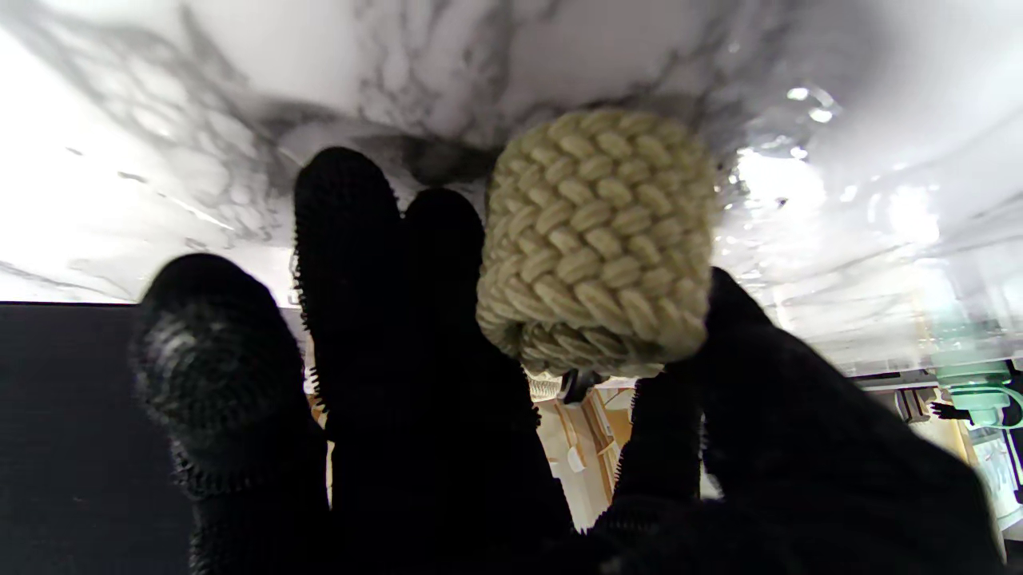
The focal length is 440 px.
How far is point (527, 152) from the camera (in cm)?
7.0
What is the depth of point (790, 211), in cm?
10.8
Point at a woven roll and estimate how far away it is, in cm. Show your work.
Pixel: (602, 202)
Endpoints: (486, 231), (710, 254)
Size in the image = √((710 - 486)² + (254 - 231)²) = 225 px
Actual size ≈ 3.6 cm
Depth = focal length × actual size / size in the image = 440 × 3.6 / 225 = 7.0 cm
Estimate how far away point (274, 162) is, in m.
0.077
